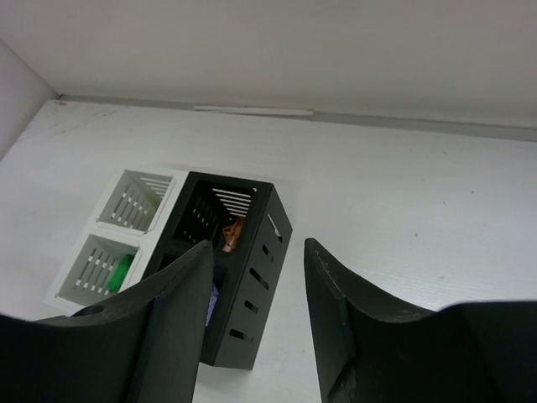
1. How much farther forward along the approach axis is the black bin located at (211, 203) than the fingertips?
Roughly 191 millimeters.
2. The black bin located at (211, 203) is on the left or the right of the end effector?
Left.
